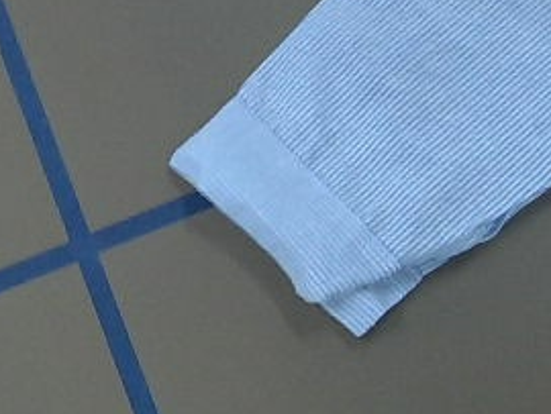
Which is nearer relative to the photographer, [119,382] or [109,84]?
[119,382]

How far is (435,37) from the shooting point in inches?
17.77

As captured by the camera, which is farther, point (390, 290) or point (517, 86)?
point (517, 86)

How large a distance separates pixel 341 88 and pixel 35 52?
0.144m

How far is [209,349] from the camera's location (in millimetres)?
413

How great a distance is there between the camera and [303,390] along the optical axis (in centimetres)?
41.1

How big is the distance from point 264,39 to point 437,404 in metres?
0.182

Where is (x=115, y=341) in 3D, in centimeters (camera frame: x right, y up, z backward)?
(-7.0, -5.9, -41.0)

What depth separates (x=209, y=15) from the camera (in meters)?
0.450

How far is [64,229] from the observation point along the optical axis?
1.380 ft

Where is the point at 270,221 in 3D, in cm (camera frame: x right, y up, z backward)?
(-0.2, -0.6, -42.2)

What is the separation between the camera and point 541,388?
41.8 cm

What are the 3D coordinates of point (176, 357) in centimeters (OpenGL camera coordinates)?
(-4.3, -6.6, -41.0)

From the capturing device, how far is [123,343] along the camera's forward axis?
41.0cm

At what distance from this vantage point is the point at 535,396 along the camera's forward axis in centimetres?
41.7

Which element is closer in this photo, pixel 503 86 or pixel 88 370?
pixel 88 370

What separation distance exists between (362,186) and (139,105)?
0.108 metres

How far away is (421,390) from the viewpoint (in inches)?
16.31

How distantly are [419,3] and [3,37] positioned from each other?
195mm

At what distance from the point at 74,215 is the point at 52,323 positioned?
0.050 metres

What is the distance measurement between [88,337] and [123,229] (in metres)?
0.051
